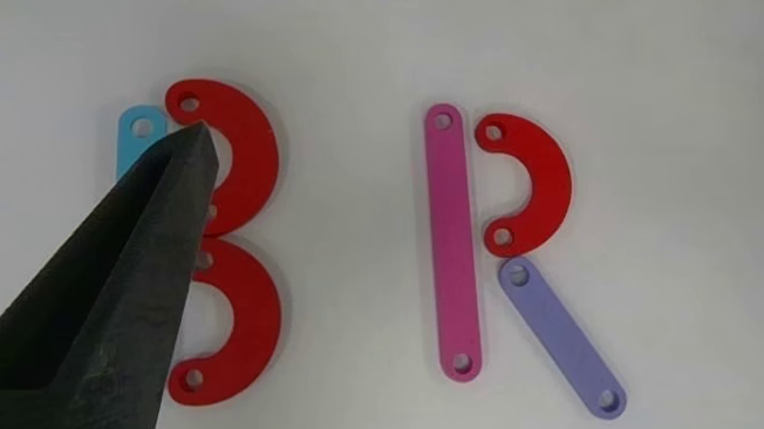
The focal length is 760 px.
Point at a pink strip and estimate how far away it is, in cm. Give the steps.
Pixel: (457, 310)
Opposite edges: (443, 103), (462, 381)
Size in pixels = sqrt((462 - 443)**2 + (381 - 103)**2) = 279 px
Actual size ~ 13.0 cm
Depth = focal length * actual size / size in pixels = 760 * 13.0 / 279 = 35.4 cm
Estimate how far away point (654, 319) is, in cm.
36.5
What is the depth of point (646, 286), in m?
0.367
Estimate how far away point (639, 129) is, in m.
0.383
